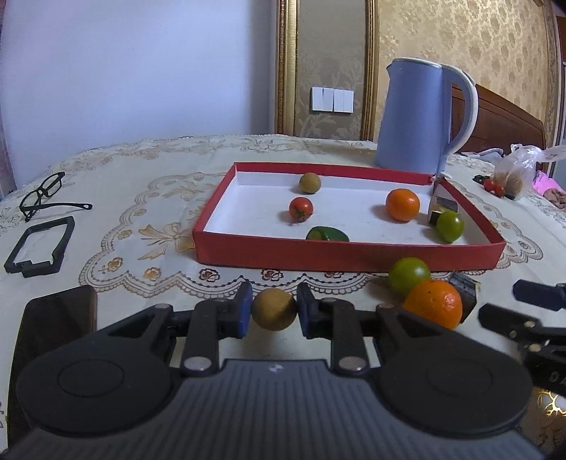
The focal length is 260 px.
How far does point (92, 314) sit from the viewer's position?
6.03 inches

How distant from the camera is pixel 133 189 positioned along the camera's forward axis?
0.373 meters

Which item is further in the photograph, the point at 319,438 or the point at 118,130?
the point at 118,130

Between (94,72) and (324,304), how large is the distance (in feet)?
3.654

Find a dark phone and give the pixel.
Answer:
(56, 318)

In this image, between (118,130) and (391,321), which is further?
(118,130)

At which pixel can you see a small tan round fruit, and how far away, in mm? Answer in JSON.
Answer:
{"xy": [273, 309], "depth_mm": 123}

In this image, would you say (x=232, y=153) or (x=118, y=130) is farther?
(x=118, y=130)

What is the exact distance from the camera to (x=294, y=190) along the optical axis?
0.358 meters

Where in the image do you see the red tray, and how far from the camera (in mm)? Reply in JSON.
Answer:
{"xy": [347, 255], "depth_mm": 207}

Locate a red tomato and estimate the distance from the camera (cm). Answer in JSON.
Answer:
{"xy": [301, 209], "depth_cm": 27.7}

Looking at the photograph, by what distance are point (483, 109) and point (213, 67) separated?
141.4 cm

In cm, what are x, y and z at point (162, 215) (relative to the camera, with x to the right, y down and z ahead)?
(-13.6, -1.1, 29.8)

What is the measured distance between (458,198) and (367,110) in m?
0.758

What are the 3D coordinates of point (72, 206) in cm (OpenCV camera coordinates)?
(-29.4, -2.6, 29.8)

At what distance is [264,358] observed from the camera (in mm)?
147

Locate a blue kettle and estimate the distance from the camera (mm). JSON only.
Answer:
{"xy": [423, 117], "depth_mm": 392}

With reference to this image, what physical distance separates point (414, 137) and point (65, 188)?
666 mm

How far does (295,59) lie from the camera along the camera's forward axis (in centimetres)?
78.2

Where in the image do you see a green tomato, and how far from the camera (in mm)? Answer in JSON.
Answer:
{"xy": [409, 276], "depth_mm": 175}

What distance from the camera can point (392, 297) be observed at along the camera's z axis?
0.192 meters

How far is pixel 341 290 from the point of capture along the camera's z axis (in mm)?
201

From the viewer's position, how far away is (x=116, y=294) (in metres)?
0.184
